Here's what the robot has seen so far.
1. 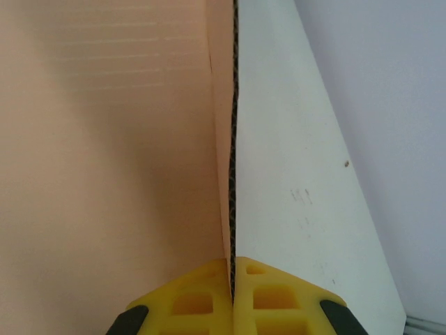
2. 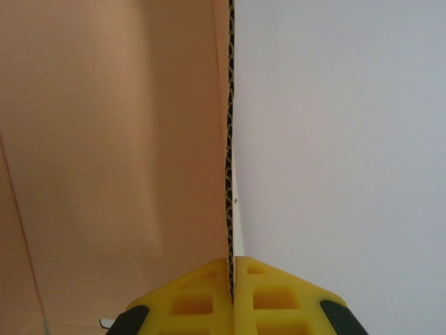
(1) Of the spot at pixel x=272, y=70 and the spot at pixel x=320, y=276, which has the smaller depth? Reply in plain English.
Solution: When the spot at pixel x=272, y=70 and the spot at pixel x=320, y=276 are compared by distance to the camera, the closer is the spot at pixel x=272, y=70.
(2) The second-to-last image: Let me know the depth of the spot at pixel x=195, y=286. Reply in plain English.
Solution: The spot at pixel x=195, y=286 lies at roughly 7.3 cm from the camera.
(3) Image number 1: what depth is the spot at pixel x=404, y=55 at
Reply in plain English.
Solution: The spot at pixel x=404, y=55 lies at roughly 28.6 cm from the camera.
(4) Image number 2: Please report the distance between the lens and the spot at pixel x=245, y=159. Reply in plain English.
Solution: The estimated depth of the spot at pixel x=245, y=159 from the camera is 43.5 cm.
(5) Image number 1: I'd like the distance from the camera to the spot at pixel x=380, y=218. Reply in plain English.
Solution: The camera is separated from the spot at pixel x=380, y=218 by 42.5 cm.
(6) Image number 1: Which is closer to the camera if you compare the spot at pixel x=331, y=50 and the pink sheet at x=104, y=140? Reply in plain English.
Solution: For the spot at pixel x=331, y=50 versus the pink sheet at x=104, y=140, closer to the camera is the pink sheet at x=104, y=140.
